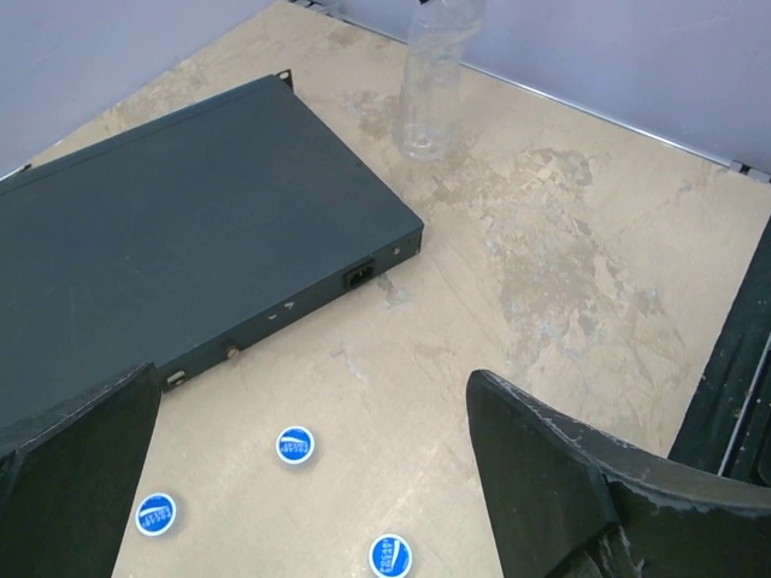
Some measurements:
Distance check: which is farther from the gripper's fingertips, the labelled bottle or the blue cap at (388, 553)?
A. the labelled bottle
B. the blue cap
A
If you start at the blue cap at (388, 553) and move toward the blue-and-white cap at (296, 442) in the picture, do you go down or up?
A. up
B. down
A
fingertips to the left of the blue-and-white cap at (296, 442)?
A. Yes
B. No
B
